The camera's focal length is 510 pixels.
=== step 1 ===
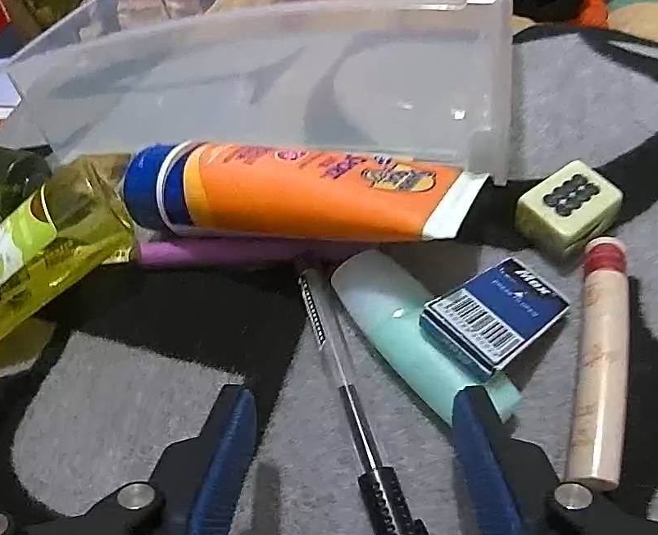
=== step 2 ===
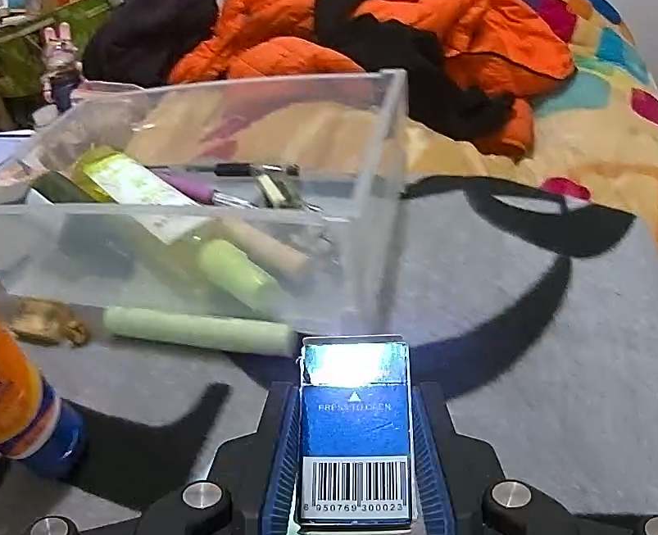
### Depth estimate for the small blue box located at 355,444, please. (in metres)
0.112

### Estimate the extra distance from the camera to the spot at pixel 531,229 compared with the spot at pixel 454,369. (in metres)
0.048

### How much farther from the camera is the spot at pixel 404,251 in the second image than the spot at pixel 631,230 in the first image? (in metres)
0.114

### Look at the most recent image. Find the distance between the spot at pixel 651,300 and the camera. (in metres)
0.232

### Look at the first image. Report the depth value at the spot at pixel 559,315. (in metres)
0.144

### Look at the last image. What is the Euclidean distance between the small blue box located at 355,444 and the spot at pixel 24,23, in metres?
2.004

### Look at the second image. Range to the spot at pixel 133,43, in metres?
0.989

